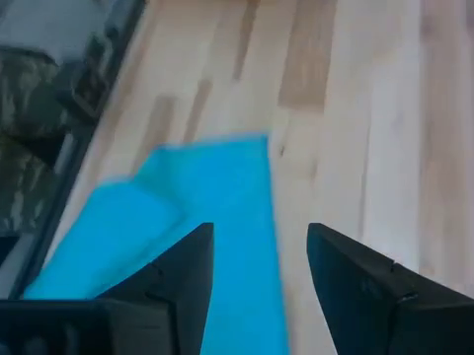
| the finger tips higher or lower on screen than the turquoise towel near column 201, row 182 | Lower |
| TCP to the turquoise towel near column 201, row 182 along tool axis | 18.2 cm |
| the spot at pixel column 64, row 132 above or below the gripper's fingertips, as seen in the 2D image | Above |
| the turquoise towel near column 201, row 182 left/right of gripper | Left |
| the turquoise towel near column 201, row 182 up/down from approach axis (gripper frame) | Down: 5.2 cm |
